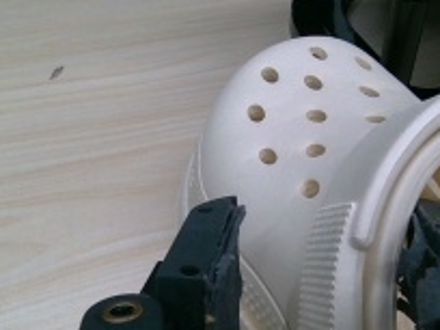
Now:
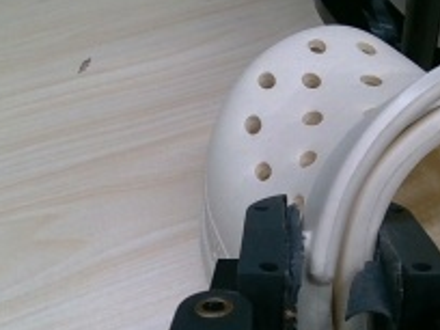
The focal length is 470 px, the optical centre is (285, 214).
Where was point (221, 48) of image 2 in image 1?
[198, 68]
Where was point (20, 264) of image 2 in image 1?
out of view
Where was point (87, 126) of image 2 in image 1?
[56, 131]
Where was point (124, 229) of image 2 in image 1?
[91, 236]
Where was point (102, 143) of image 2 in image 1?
[72, 149]
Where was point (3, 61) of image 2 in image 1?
out of view
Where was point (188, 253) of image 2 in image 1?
hidden
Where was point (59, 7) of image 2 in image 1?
[32, 15]
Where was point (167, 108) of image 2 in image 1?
[141, 121]
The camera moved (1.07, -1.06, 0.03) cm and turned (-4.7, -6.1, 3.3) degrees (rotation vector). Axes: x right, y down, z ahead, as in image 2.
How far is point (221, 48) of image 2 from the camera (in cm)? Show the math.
Match in image 1: (198, 68)
Lens distortion: small
Without the rotation = (198, 68) rotated by (4.7, 6.1, -3.3) degrees = (238, 31)
Shift in x = 238 − 221 = 17 px
Pixels from centre = 238 − 285 = -47 px
Depth = (focal length × move right − pixels from centre × move ahead) / shift = (470 × 1.07 − (-47) × 0.03) / 17 = (502.9 − (-1.41)) / 17 = 504.31 / 17 = 29.7 cm
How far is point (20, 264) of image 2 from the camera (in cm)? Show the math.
Match in image 1: out of view, so can't triangulate
Depth by eye ≈ 21.0 cm
